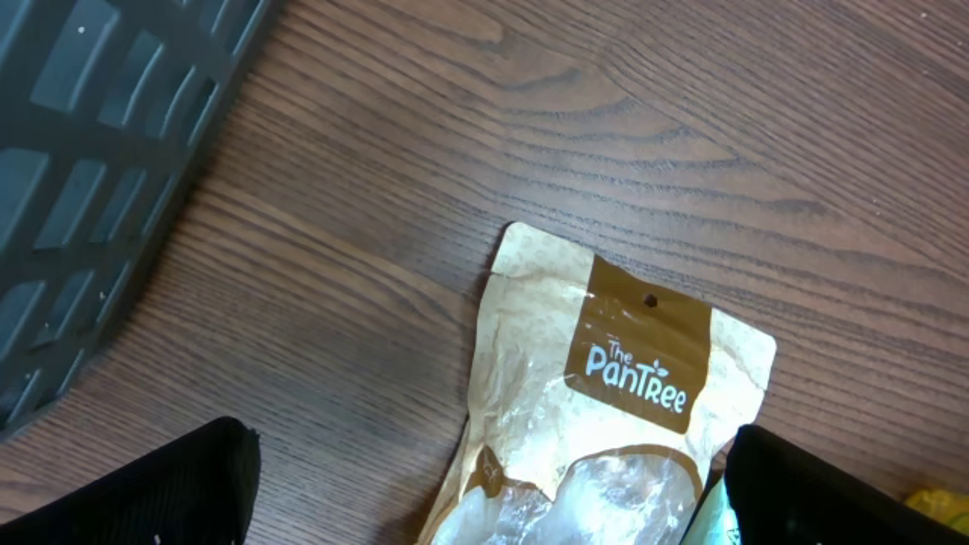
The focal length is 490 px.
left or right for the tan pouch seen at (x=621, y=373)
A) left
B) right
B)
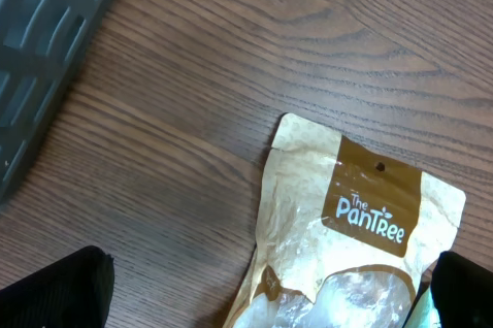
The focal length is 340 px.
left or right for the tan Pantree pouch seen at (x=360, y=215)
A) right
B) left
A)
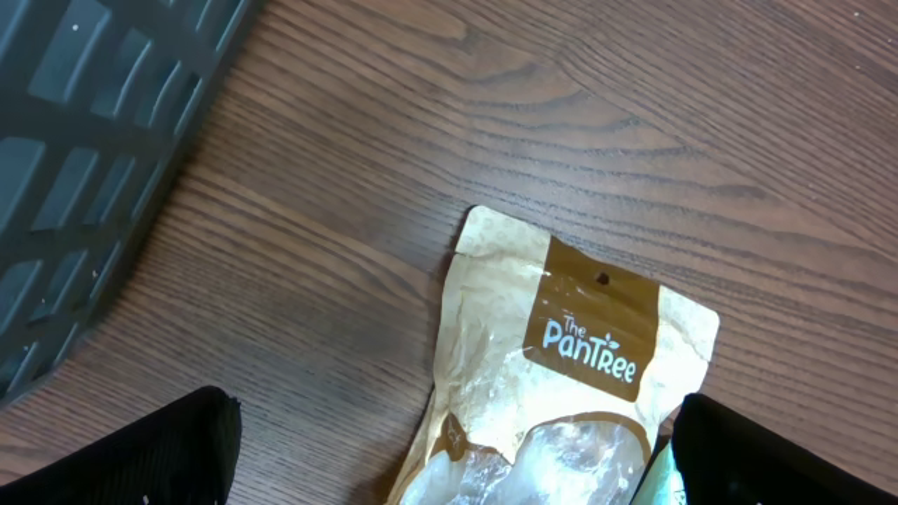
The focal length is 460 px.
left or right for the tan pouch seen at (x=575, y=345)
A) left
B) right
B)
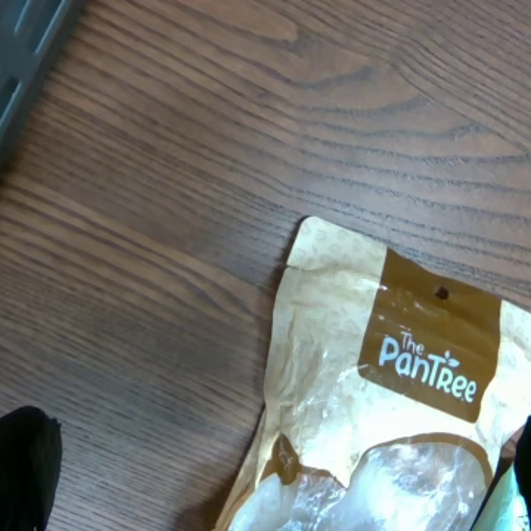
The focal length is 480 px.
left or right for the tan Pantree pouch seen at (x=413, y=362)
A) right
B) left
A)
